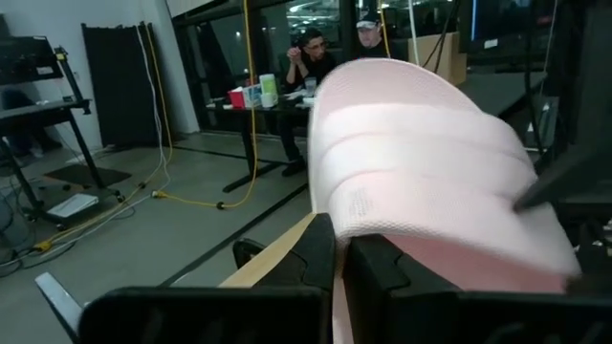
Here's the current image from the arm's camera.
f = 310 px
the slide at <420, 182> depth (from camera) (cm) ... 9.7
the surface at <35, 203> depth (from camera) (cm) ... 271.0
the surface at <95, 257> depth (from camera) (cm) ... 216.8
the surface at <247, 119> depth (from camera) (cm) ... 283.2
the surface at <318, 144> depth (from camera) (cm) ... 12.6
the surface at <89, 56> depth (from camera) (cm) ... 429.0
